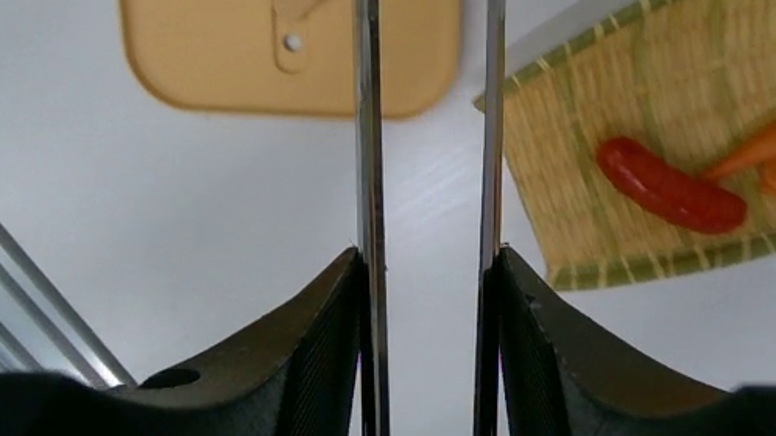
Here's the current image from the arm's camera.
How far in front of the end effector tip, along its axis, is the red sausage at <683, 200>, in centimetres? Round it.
The red sausage at <683, 200>: 13 centimetres.
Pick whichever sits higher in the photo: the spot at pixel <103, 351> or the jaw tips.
In the photo, the jaw tips appear higher than the spot at pixel <103, 351>.
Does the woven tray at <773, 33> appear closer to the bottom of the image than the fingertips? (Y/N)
N.
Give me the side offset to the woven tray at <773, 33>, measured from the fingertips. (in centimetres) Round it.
Roughly 19 centimetres right for the woven tray at <773, 33>.
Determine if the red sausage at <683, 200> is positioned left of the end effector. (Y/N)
N
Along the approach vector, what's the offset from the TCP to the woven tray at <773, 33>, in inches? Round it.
8 inches from the fingertips.
